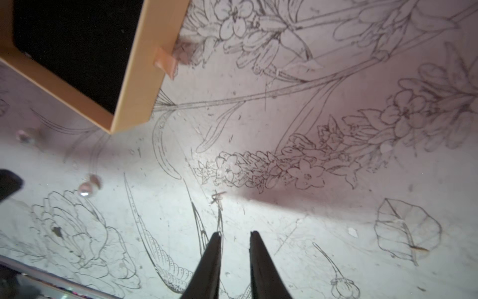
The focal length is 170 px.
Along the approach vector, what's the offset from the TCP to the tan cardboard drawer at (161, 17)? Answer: 3.6 centimetres
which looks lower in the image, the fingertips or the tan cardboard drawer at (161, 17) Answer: the fingertips
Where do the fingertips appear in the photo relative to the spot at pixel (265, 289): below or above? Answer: above
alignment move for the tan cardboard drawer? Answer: left: 3.6 centimetres, up: 10.4 centimetres
